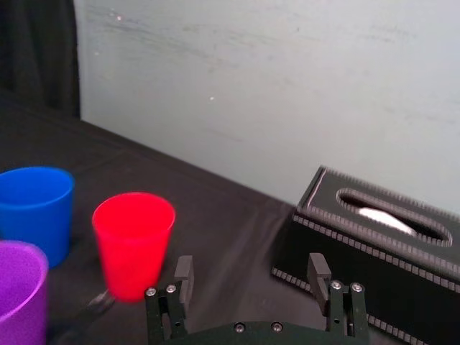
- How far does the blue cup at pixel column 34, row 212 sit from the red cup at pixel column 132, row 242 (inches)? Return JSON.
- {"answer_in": 3.4}
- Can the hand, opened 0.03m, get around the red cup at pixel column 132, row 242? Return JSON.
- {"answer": false}
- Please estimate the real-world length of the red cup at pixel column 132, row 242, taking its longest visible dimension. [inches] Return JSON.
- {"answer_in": 3.7}
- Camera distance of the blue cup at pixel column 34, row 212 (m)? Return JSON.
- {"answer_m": 0.220}
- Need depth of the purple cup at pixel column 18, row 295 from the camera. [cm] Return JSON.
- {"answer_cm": 20.3}
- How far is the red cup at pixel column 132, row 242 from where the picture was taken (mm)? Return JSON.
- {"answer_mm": 206}
